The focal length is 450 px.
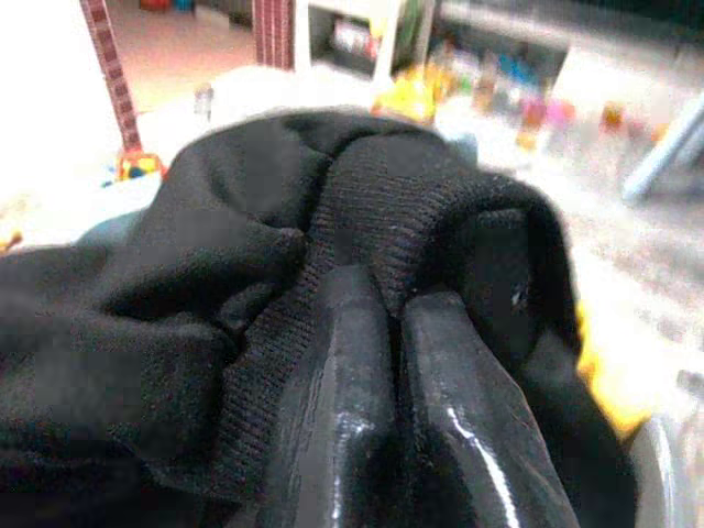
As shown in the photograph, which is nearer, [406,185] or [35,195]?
[406,185]

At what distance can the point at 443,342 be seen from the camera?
63 millimetres

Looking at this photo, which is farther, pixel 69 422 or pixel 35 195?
pixel 35 195

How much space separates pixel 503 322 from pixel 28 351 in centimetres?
9.2

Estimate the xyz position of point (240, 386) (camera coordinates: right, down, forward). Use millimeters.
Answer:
(-23, 25, 91)

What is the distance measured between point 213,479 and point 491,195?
76mm

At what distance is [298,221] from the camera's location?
10.5 centimetres

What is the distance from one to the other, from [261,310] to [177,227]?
0.026 meters

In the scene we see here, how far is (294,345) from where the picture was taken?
9.5cm

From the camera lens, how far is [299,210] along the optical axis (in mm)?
105

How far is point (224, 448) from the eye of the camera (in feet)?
0.283

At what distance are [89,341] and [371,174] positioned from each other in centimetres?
6.4

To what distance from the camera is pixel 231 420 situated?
0.289ft

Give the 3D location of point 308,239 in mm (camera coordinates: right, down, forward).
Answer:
(-11, -6, 105)

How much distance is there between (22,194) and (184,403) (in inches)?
52.18

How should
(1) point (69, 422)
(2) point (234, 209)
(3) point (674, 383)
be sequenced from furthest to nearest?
(3) point (674, 383), (2) point (234, 209), (1) point (69, 422)

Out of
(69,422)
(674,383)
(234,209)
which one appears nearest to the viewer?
(69,422)

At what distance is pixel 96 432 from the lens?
77 mm

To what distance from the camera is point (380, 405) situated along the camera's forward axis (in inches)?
2.12

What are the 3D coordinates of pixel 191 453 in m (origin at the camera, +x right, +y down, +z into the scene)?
(-0.031, 0.037, 0.085)

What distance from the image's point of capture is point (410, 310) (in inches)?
2.86

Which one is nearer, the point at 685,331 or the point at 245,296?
the point at 245,296
